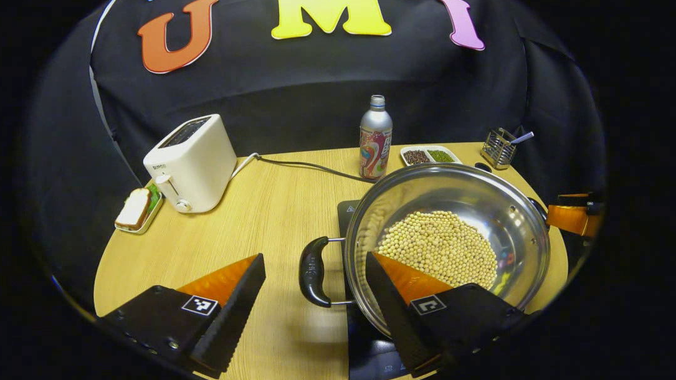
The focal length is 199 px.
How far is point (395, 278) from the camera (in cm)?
10.2
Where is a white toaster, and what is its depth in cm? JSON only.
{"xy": [192, 162], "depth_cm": 30.8}
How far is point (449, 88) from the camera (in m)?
0.504
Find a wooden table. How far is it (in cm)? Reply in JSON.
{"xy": [271, 208], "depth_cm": 37.6}
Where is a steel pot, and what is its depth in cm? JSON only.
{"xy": [482, 208], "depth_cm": 21.7}
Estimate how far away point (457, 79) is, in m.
0.479
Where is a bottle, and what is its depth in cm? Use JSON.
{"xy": [375, 141], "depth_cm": 35.3}
